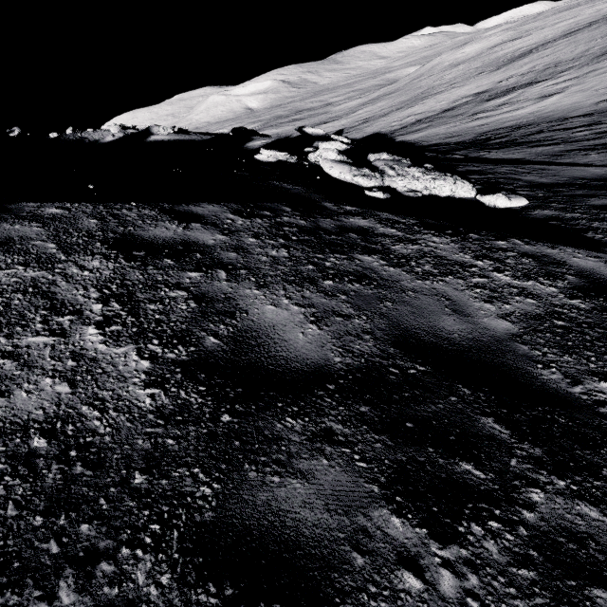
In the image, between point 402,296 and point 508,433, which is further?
point 402,296

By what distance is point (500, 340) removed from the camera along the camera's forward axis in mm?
2816

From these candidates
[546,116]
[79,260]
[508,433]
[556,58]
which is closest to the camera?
[508,433]

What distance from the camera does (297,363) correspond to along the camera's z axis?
2.34 metres

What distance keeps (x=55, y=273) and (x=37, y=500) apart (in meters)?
2.17

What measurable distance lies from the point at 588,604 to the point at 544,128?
21710 mm

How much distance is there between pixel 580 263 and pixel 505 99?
31158 mm

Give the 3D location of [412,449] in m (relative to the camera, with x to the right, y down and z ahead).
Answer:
(0.65, 0.87, 1.82)

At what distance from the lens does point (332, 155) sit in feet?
24.9

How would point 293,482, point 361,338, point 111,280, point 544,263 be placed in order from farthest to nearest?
point 544,263
point 111,280
point 361,338
point 293,482

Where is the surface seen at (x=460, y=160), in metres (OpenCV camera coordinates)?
(6.06, -5.51, 11.71)

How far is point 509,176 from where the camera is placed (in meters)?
8.70

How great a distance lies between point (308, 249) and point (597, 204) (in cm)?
668

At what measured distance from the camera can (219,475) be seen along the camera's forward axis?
5.29 ft

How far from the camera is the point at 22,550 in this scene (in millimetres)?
1295

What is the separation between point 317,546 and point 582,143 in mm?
17542

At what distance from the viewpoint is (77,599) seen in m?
1.18

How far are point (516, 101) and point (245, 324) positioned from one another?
1277 inches

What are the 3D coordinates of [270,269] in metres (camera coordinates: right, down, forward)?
(-0.36, -0.37, 3.38)

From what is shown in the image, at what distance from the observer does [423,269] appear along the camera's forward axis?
3779 mm

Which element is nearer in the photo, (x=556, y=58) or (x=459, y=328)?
(x=459, y=328)

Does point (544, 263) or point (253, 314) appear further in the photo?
point (544, 263)

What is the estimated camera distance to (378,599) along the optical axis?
124 cm
